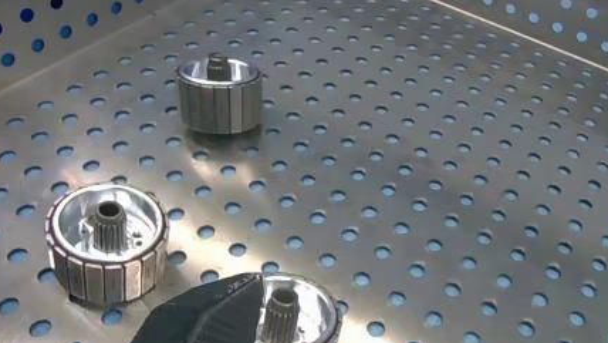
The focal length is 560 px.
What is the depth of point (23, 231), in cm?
22.9
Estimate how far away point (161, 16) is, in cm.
34.5
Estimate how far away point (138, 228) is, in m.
0.216
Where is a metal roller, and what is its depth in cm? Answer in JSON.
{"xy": [105, 229], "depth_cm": 20.4}
